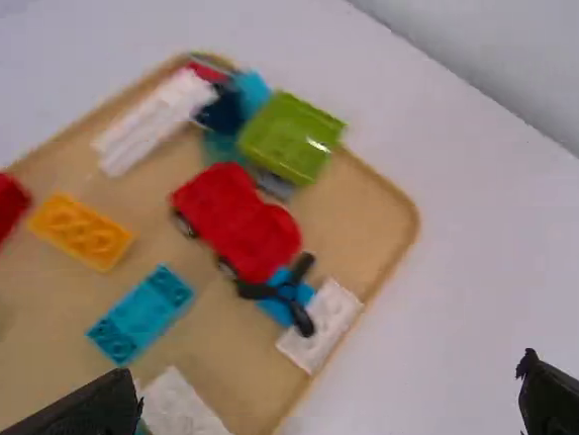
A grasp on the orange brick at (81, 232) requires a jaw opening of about 3 centimetres.
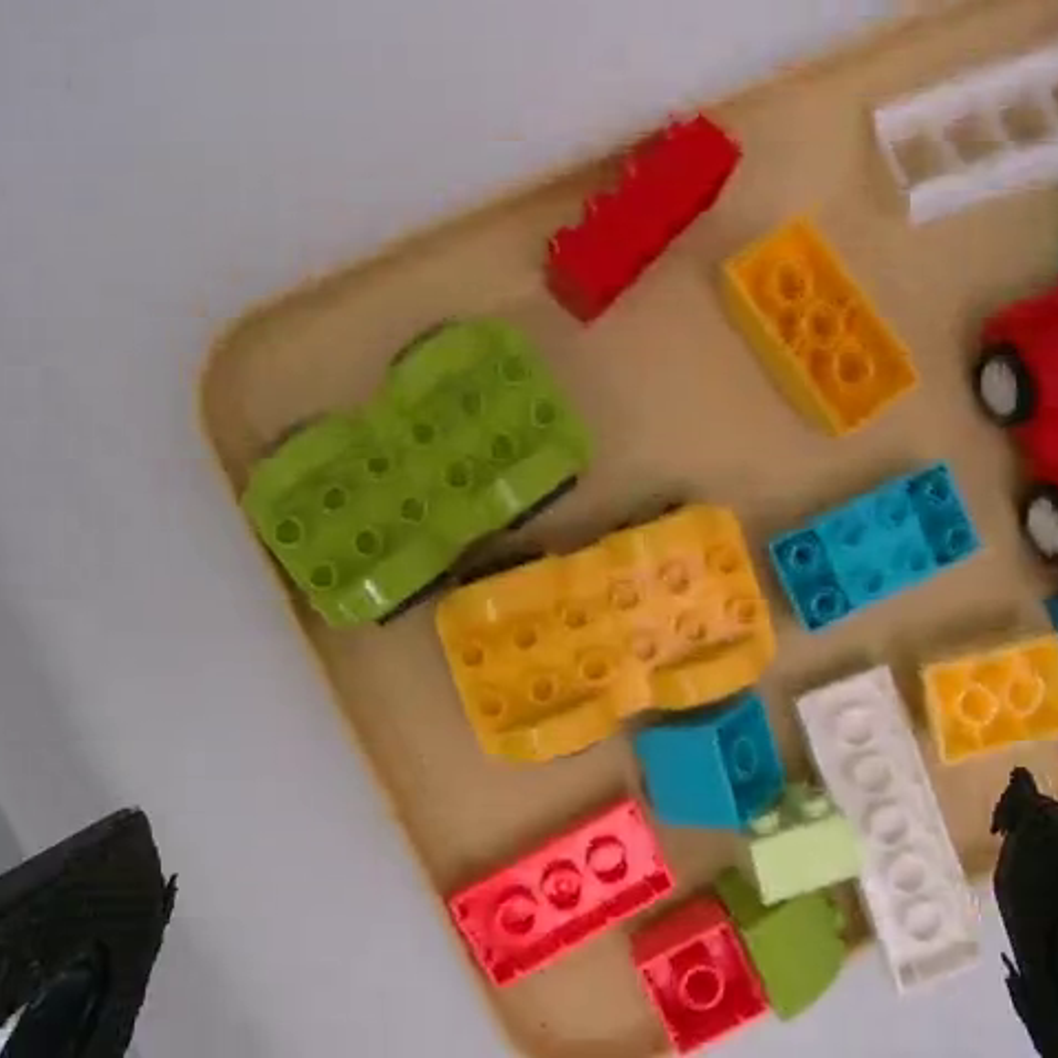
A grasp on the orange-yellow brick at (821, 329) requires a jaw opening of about 4 centimetres.
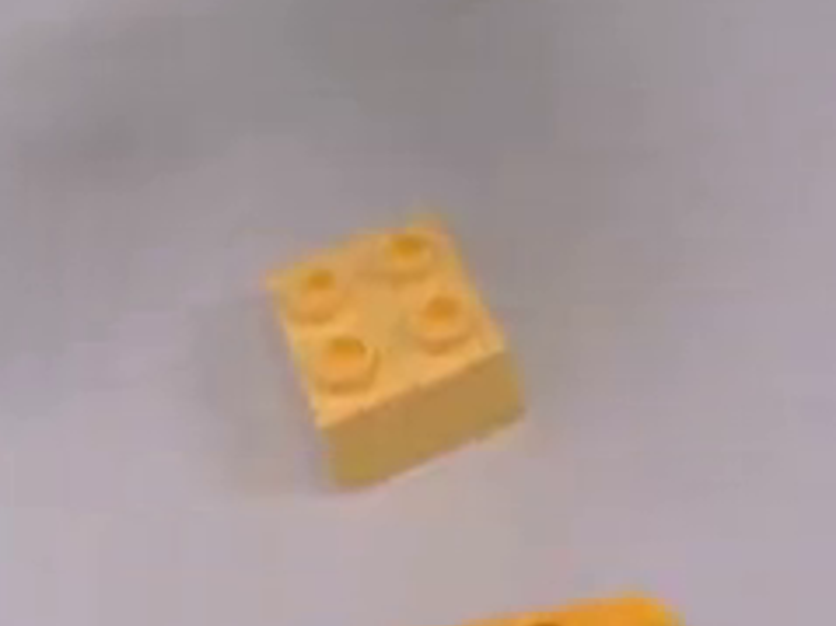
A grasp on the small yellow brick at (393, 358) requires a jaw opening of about 3 centimetres.
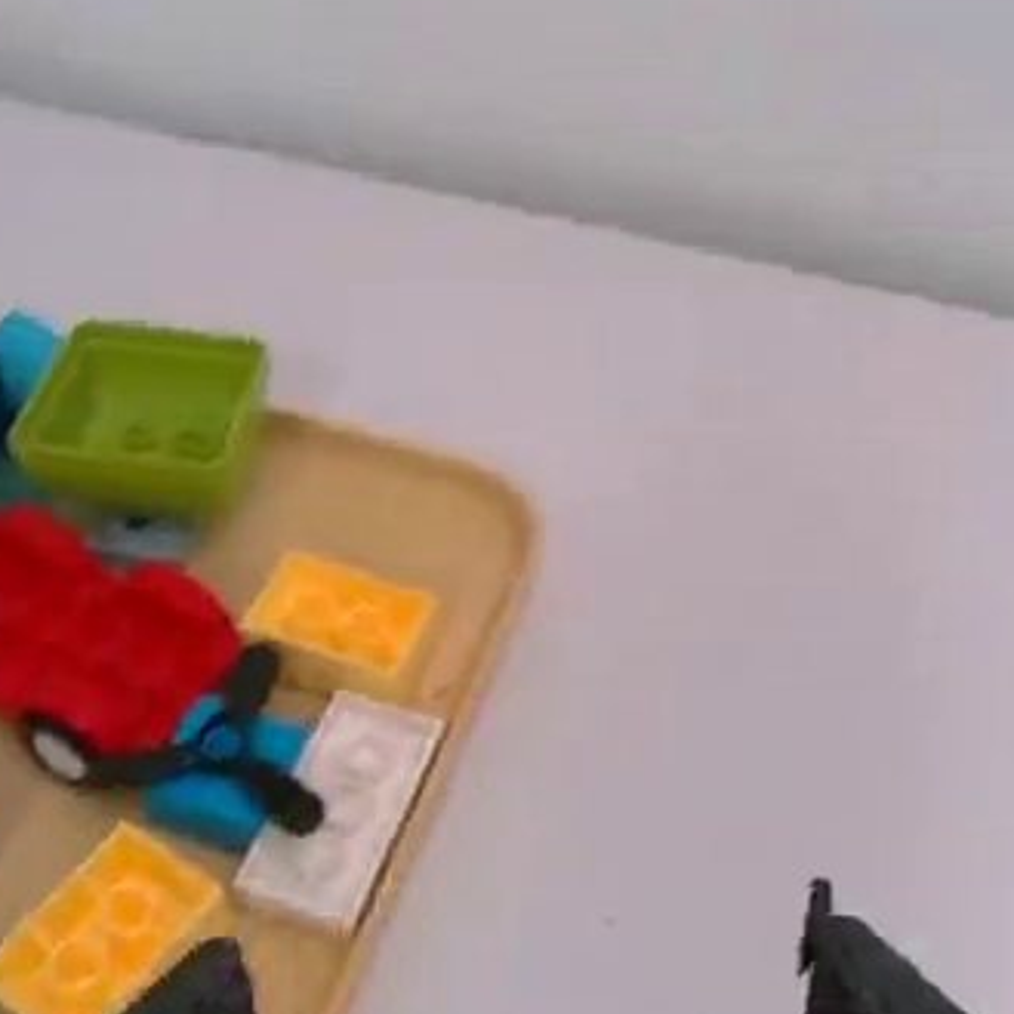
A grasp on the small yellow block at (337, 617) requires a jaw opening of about 5 centimetres.
